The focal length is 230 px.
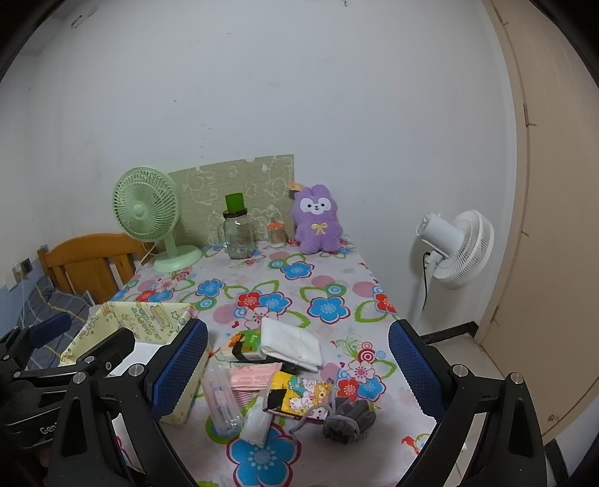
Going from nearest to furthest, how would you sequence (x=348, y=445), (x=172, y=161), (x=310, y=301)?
(x=348, y=445), (x=310, y=301), (x=172, y=161)

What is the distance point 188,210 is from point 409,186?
0.791 metres

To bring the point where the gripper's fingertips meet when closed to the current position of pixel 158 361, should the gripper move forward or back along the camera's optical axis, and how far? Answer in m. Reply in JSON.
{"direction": "back", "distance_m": 0.058}

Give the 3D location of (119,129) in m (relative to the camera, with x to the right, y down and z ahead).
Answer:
(-0.667, -0.473, 0.567)

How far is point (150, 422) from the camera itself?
42 mm

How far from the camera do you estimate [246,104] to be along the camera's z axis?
60.0 cm

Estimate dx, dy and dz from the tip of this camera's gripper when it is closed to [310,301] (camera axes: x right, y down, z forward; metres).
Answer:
(0.024, 0.053, 0.324)

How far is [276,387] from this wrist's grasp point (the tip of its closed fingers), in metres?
0.141

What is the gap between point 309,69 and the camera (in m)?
0.557

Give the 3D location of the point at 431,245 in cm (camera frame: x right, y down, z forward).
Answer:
(44.1, -3.6, 66.9)

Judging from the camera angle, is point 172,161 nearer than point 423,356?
No

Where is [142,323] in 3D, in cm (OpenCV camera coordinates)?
(-26.2, 11.4, 31.4)

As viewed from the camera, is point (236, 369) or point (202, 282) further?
point (202, 282)

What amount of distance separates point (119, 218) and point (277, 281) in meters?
0.489

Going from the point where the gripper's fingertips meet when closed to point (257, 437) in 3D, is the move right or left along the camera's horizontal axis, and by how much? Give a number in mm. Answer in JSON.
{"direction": "left", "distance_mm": 46}

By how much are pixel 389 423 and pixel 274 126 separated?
0.766 meters

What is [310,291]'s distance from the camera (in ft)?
1.598

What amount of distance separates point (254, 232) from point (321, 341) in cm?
51.4

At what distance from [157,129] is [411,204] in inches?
37.45

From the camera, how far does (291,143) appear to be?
26.19 inches

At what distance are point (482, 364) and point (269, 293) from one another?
127.9 centimetres

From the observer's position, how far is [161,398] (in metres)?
0.060

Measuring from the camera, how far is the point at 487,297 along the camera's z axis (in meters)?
0.991

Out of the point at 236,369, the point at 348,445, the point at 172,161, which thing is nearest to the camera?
the point at 348,445

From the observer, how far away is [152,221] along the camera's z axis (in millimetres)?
518

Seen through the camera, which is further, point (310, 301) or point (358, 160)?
point (358, 160)

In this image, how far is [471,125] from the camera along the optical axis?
2.047 ft
